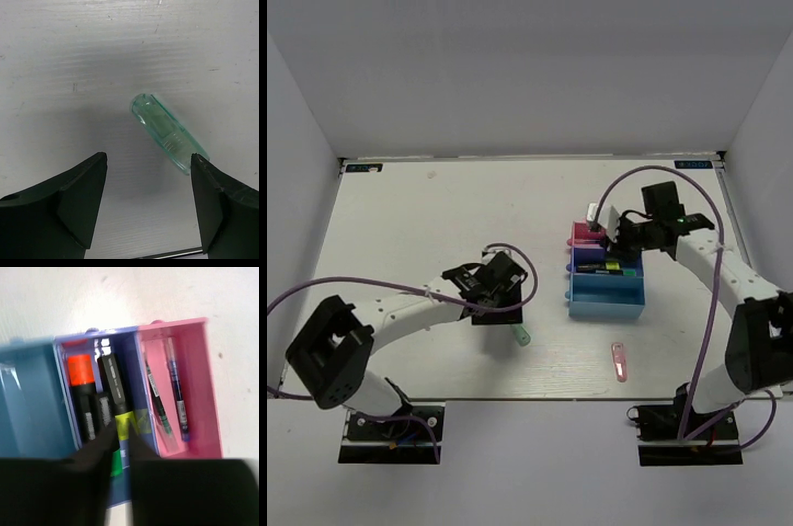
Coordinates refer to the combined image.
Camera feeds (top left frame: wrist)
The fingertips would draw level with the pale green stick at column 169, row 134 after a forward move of 2.9 centimetres.
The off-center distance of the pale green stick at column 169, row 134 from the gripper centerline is 1.6 centimetres right.
